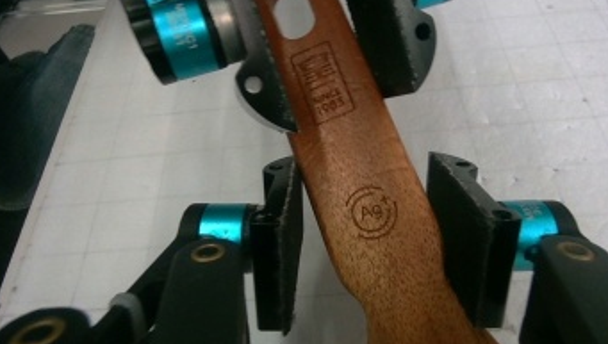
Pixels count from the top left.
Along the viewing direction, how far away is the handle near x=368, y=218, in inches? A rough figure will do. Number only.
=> 3
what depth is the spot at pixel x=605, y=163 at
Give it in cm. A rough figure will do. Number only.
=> 13
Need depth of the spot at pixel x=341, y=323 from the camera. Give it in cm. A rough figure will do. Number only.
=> 12
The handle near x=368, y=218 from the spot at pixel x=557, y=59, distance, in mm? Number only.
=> 129
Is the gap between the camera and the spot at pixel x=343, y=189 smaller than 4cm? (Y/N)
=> N
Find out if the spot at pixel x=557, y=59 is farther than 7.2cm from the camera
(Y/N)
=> Y
